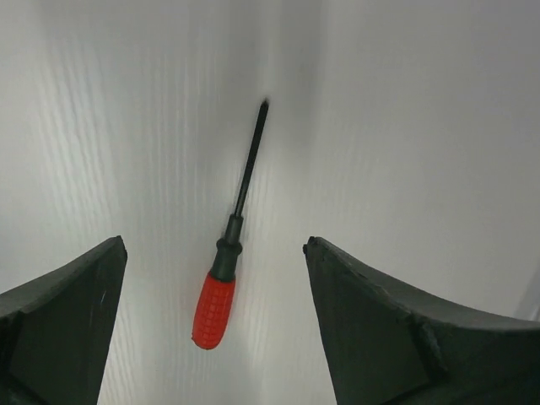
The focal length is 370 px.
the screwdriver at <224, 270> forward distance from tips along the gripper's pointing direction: 3.5 cm
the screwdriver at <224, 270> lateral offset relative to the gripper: 0.5 cm to the right
